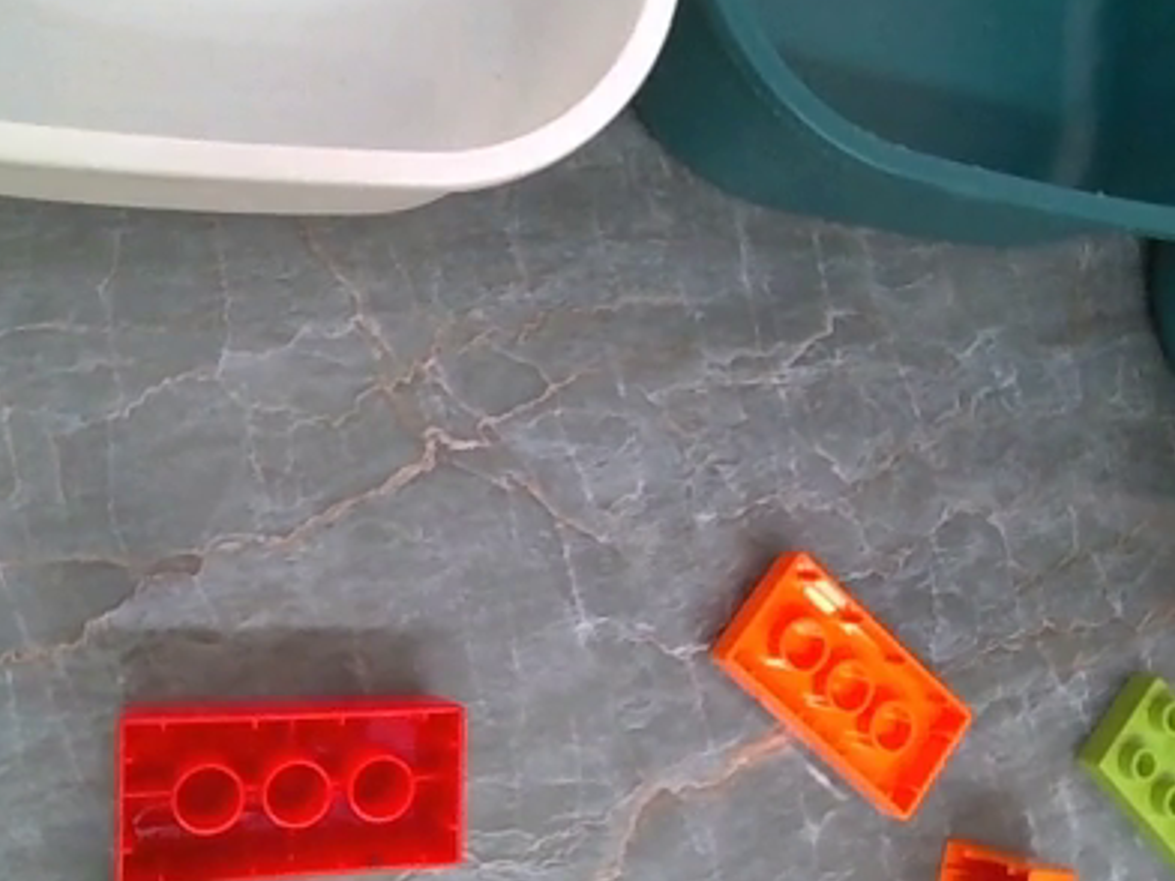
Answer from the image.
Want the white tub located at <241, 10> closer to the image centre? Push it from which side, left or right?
left

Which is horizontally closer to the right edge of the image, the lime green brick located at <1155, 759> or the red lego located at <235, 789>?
the lime green brick

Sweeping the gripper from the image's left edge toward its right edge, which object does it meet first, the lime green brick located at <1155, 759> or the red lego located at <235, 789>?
the red lego

